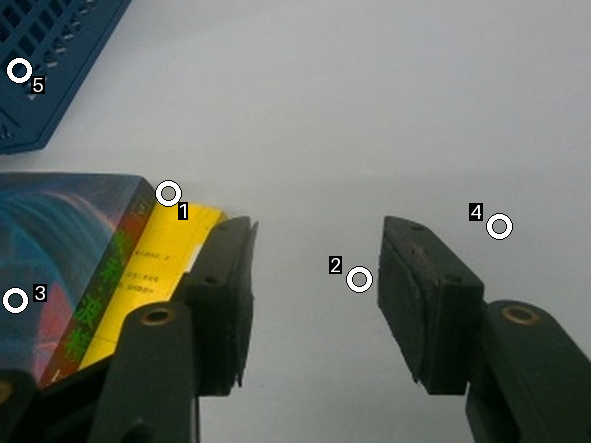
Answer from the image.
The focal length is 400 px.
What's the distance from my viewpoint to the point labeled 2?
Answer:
0.168m
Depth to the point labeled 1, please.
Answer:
0.227m
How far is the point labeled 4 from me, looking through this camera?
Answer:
0.166m
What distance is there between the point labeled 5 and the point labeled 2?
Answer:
0.282m
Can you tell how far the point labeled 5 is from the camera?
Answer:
0.277m
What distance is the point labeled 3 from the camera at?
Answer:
0.165m
